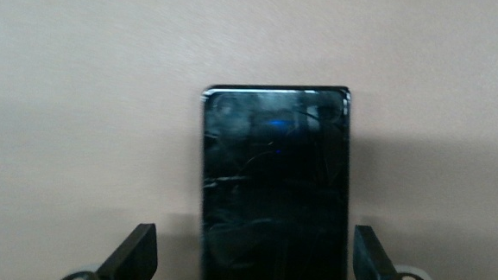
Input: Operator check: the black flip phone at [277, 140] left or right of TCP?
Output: Easy: right.
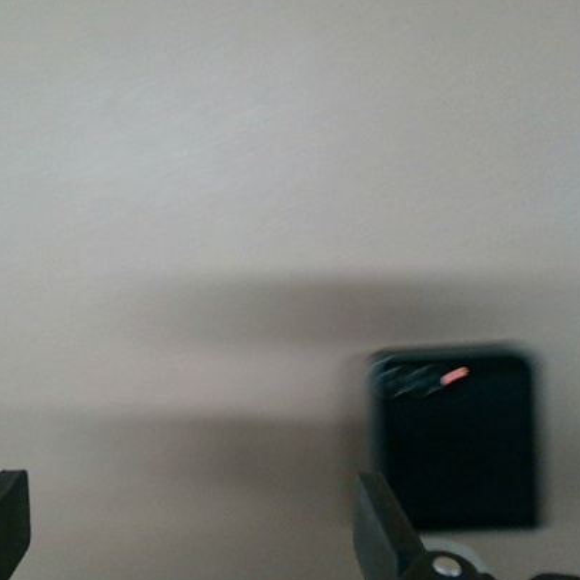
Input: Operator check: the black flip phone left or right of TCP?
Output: Easy: right.
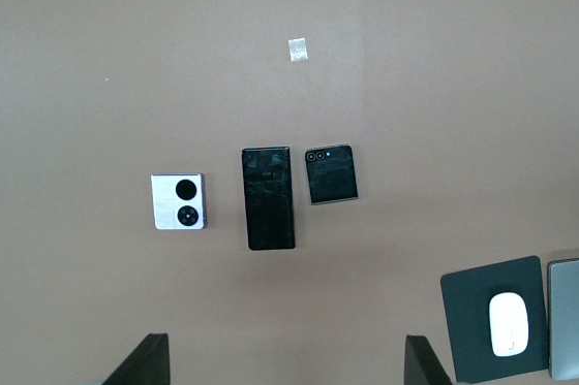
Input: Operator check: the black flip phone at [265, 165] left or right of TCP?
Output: Easy: left.
